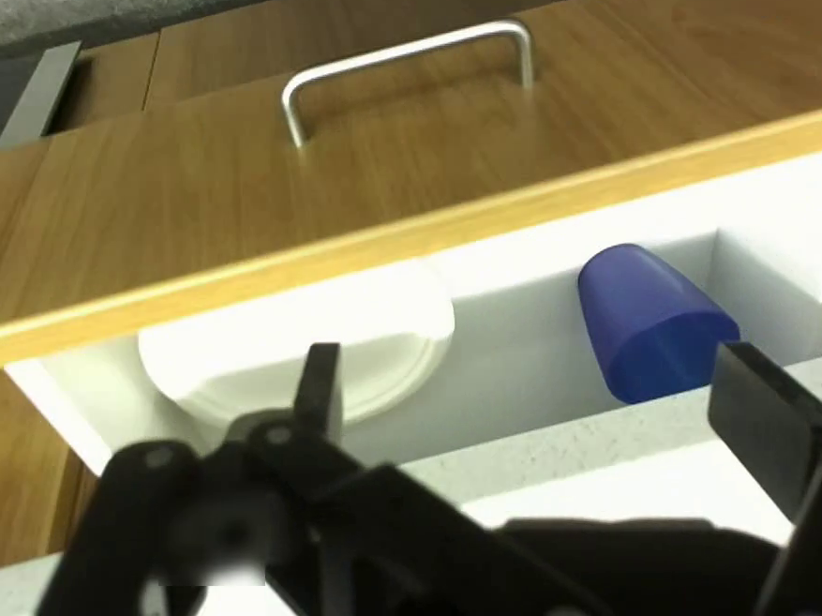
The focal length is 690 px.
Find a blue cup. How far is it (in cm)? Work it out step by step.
Position in the image: (648, 325)
Opposite edges: (587, 334), (715, 302)
Size in pixels = sqrt((715 - 587)^2 + (334 - 302)^2) = 132 px
True size ≈ 6.4 cm
Depth = focal length * true size / size in pixels = 690 * 6.4 / 132 = 33.5 cm
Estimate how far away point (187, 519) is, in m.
0.10
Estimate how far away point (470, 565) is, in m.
0.08
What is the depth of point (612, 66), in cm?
28.7
